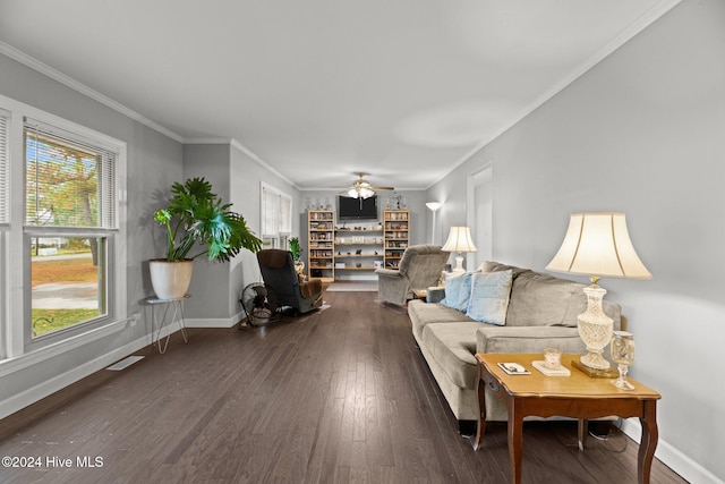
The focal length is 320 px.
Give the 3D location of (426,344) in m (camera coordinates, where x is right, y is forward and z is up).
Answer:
(0.55, 2.71, -0.87)

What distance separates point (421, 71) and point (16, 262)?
11.0 ft

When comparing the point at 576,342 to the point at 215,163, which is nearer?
the point at 576,342

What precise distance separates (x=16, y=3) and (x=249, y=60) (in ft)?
4.16

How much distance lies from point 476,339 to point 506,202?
81.2 inches

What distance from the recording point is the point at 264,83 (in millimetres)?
2752

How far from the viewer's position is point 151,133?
3.71m

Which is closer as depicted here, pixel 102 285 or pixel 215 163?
pixel 102 285

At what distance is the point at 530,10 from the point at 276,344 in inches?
146

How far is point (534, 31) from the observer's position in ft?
6.61

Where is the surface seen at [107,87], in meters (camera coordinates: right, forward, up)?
(-2.29, 2.84, 1.38)

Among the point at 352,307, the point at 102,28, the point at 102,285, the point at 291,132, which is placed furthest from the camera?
the point at 352,307

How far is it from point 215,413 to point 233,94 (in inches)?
106

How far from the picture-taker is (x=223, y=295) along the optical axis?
14.3ft

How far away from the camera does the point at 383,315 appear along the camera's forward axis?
16.4 ft

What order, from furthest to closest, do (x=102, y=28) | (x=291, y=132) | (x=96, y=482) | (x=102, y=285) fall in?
1. (x=291, y=132)
2. (x=102, y=285)
3. (x=102, y=28)
4. (x=96, y=482)

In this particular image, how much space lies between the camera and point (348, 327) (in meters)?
4.36

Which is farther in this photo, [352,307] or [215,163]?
[352,307]

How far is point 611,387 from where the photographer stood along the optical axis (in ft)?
4.80

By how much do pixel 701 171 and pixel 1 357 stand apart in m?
4.45

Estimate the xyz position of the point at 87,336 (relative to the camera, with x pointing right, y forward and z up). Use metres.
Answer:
(-2.49, 2.88, -0.85)

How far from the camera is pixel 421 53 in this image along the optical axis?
230 centimetres

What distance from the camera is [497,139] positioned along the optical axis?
3998 mm
